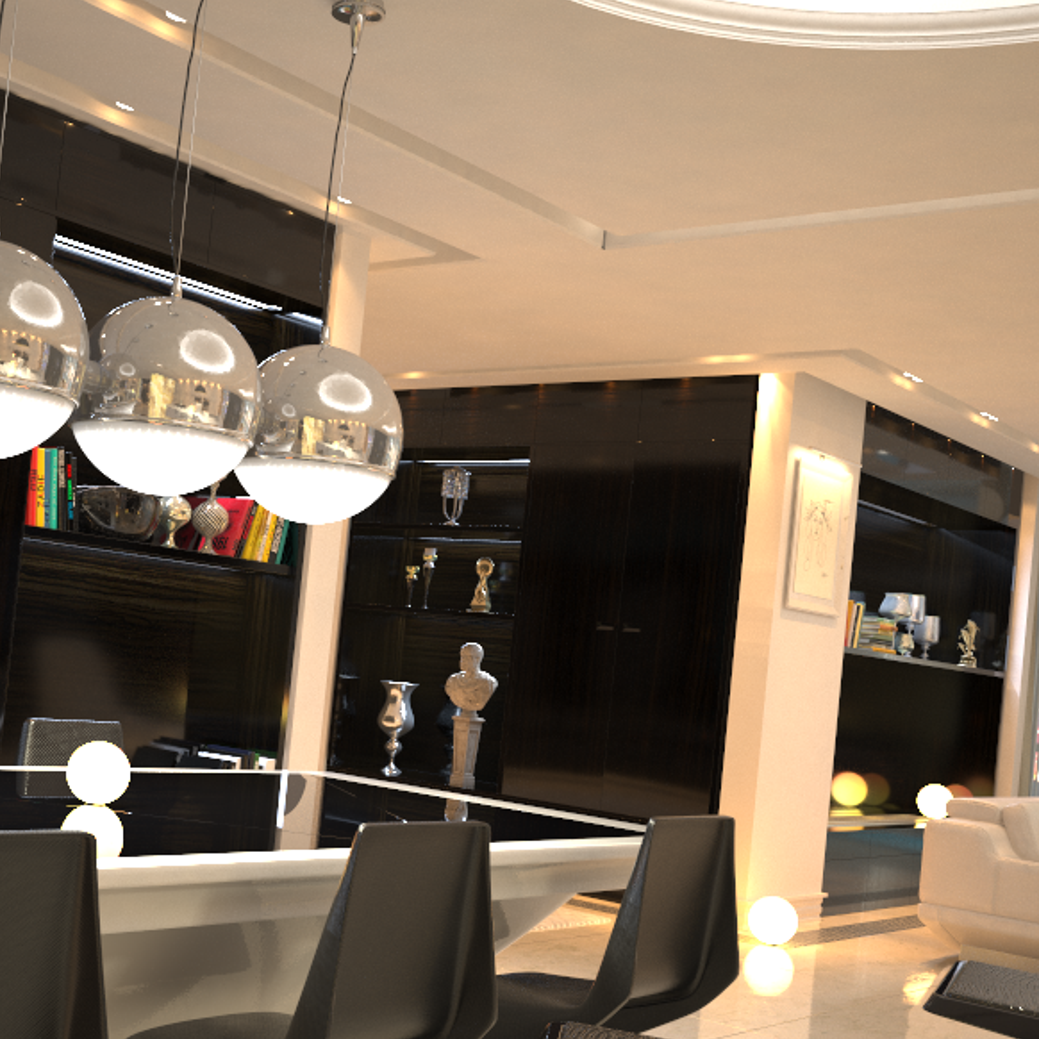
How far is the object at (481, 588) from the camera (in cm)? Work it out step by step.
Edges: (485, 557), (479, 613)
Actual span ≈ 31.5 cm
Apparent span = √((485 - 479)² + (613 - 557)²) = 56 px
Focal length ≈ 1580 px
Depth = focal length × actual span / apparent span = 1580 × 31.5 / 56 = 888.8 cm
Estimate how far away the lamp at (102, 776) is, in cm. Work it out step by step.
Edges: (65, 772), (130, 772)
Actual span ≈ 13.1 cm
Apparent span = 130 - 65 = 65 px
Depth = focal length × actual span / apparent span = 1580 × 13.1 / 65 = 318.4 cm
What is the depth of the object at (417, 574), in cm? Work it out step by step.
Edges: (431, 547), (420, 608)
Actual span ≈ 35.8 cm
Apparent span = √((431 - 420)² + (608 - 547)²) = 62 px
Depth = focal length × actual span / apparent span = 1580 × 35.8 / 62 = 912.3 cm
